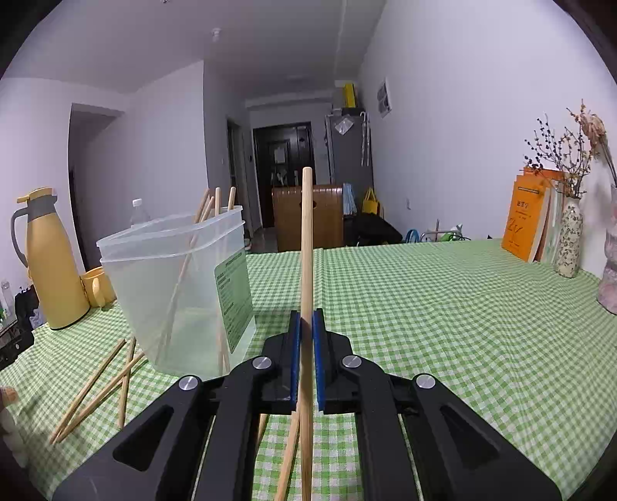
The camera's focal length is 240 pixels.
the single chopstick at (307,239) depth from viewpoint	0.135 m
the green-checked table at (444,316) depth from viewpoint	0.305 m
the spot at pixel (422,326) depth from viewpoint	0.297 m
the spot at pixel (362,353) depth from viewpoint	0.266 m
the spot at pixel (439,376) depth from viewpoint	0.205 m
